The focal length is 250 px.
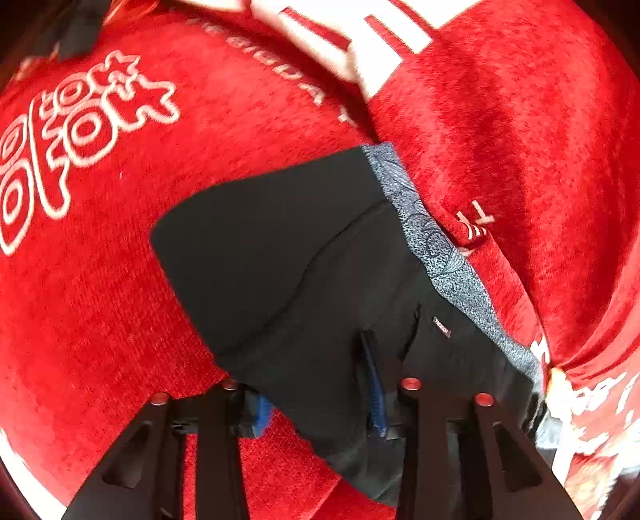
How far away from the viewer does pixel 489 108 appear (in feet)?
0.43

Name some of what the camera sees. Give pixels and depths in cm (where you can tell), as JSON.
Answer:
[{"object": "black fabric pants", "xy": [304, 256], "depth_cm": 11.8}, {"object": "red cloth", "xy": [120, 300]}]

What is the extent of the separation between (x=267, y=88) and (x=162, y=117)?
0.278 feet

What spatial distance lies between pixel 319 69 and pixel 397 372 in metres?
0.23

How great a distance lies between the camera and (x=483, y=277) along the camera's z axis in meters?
0.21

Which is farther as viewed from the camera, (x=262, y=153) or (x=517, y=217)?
(x=517, y=217)

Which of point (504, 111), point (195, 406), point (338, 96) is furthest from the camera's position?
point (338, 96)

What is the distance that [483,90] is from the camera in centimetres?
12.1

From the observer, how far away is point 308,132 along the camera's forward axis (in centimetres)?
15.0

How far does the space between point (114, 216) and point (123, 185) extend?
17 mm

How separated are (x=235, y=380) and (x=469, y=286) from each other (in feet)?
0.61

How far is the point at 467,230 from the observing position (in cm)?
19.6

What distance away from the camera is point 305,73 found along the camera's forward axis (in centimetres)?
16.9

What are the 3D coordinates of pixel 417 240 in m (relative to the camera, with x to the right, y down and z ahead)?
(0.070, -0.023, 0.171)

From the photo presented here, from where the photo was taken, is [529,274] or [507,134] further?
[529,274]

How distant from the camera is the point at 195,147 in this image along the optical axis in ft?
0.36

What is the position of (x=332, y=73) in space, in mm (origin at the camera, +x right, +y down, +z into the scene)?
(9, -162, 153)

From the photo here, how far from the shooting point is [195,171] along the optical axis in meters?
0.11
